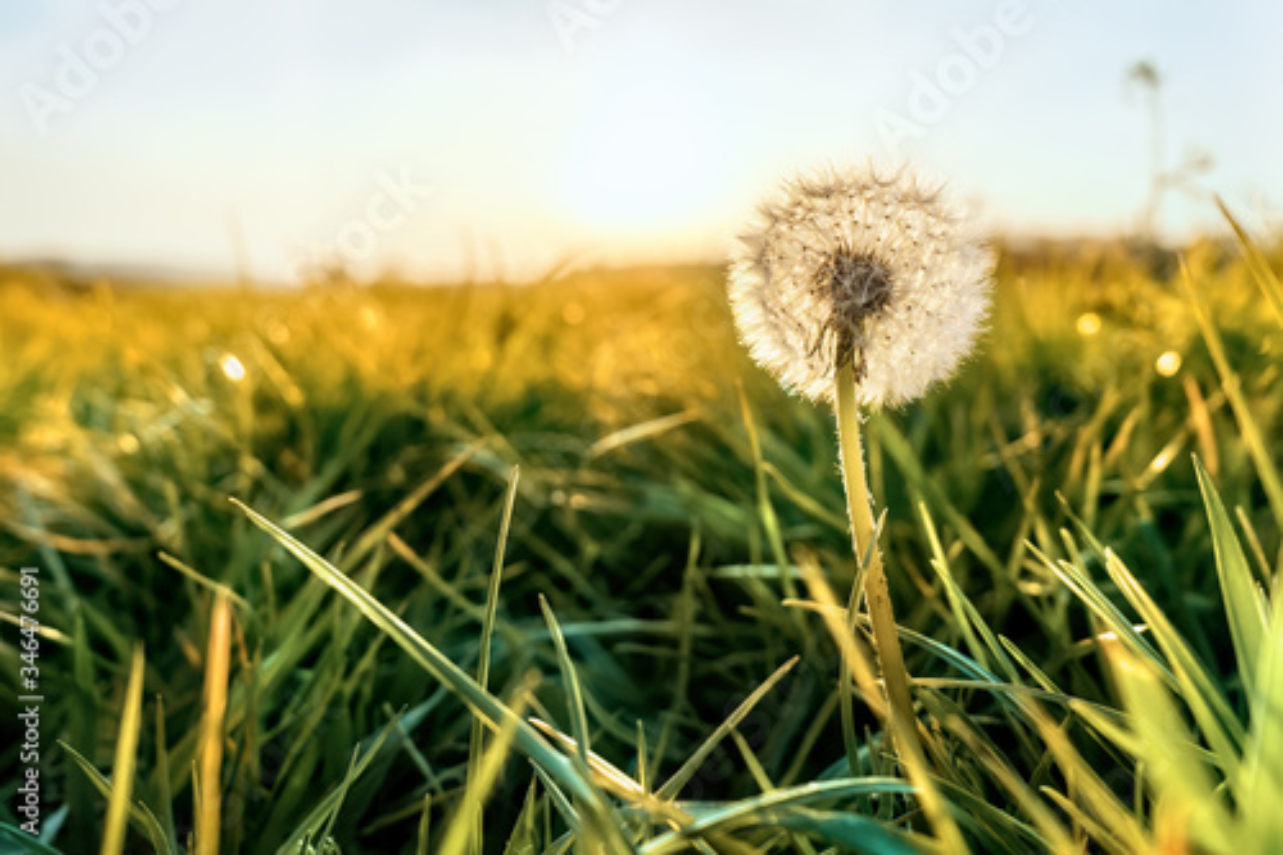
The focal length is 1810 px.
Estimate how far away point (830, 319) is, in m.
0.31
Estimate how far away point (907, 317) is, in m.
0.31
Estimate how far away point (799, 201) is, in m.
0.32
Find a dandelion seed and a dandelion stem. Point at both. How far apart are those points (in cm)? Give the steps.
Dandelion seed: pixel (860, 286), depth ≈ 31.1 cm
Dandelion stem: pixel (873, 566), depth ≈ 30.8 cm
Offset in the image plane ≈ 4.8 cm
Depth offset = 31.1 - 30.8 = 0.3 cm
Distance = sqrt(offset in the image plane^2 + depth offset^2) = sqrt(4.8^2 + 0.3^2) = 4.8 cm
